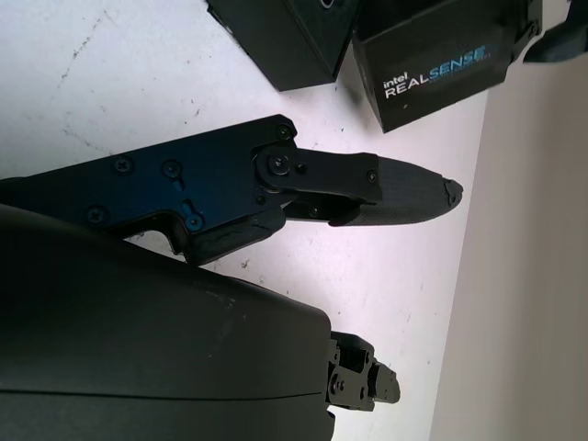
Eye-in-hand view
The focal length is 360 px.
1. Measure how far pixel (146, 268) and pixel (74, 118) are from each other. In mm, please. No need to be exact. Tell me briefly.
Around 89 millimetres.
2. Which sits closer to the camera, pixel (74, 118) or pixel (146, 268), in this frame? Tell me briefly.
The nearer one is pixel (146, 268).
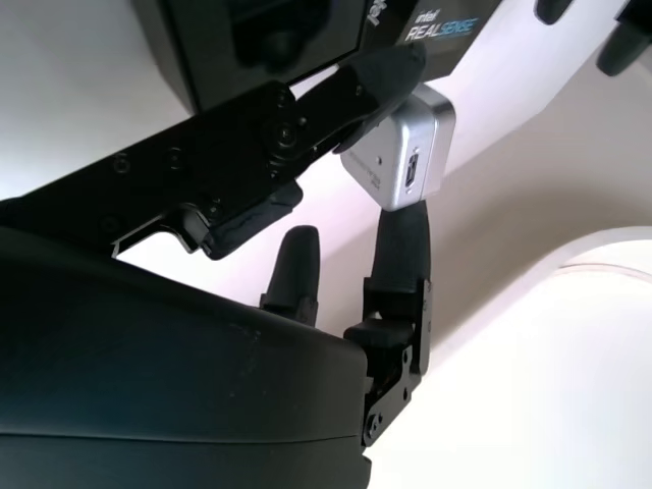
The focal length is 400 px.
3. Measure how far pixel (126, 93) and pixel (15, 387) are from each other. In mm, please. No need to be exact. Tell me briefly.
Around 162 millimetres.
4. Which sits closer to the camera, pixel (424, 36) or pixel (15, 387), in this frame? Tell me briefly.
The nearer one is pixel (15, 387).
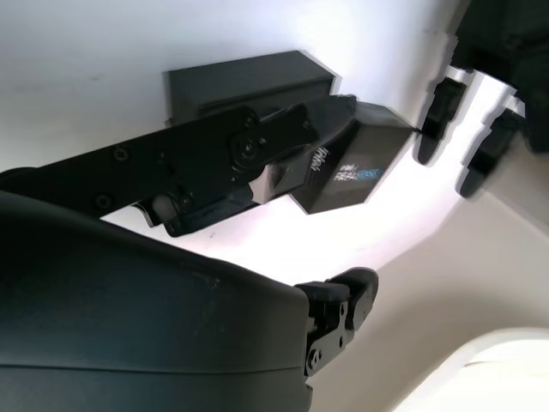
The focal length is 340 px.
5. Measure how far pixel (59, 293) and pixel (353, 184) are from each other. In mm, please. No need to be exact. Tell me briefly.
Around 293 millimetres.
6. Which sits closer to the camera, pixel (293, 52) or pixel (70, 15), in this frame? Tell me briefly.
The nearer one is pixel (70, 15).
